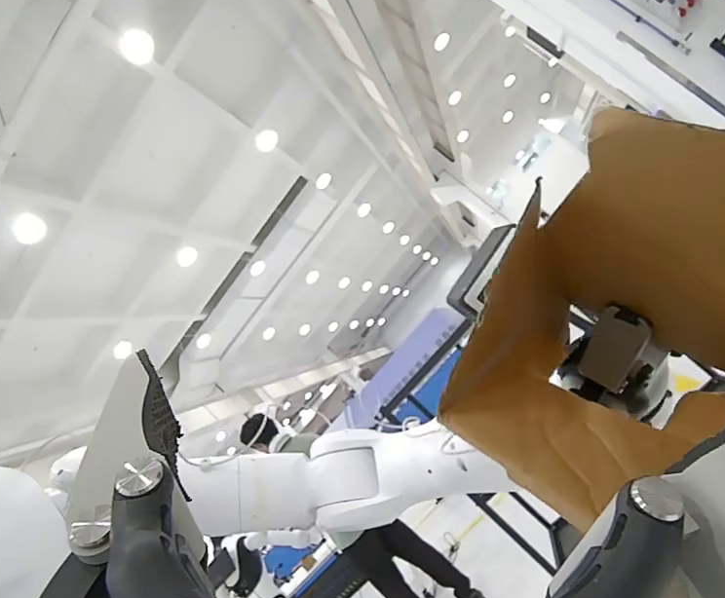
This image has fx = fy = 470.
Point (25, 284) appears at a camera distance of 12.9 ft.
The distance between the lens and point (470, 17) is 16.9 ft.
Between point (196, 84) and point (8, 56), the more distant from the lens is point (196, 84).
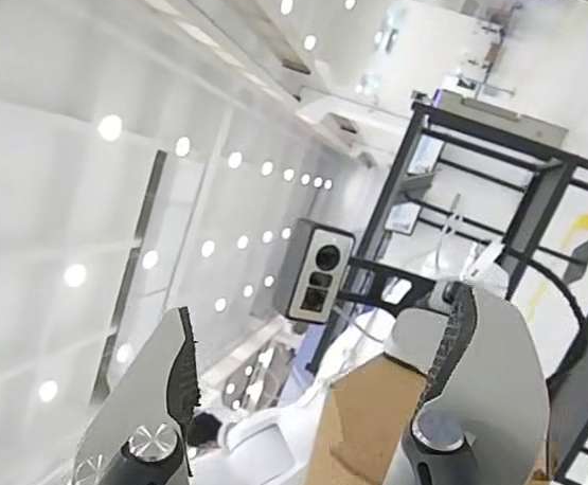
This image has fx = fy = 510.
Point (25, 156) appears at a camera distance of 12.0 ft.
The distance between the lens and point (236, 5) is 17.2 ft.
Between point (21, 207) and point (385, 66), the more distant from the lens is point (385, 66).
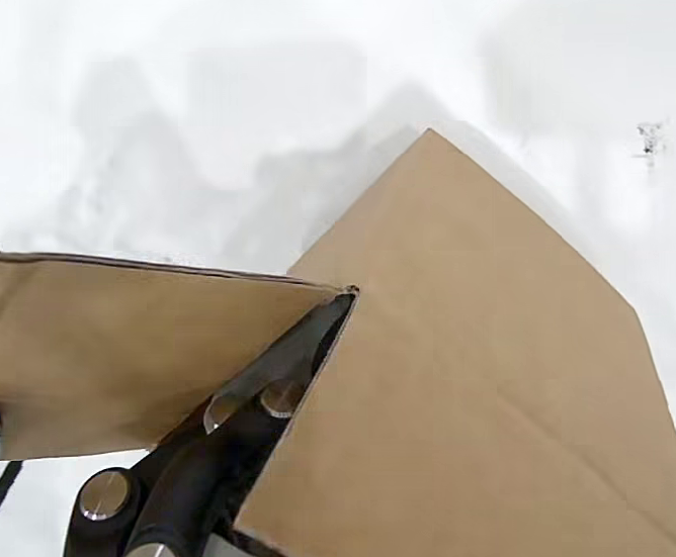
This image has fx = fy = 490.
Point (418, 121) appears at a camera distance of 0.5 ft.
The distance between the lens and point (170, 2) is 0.6 ft.
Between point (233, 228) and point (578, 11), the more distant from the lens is point (233, 228).
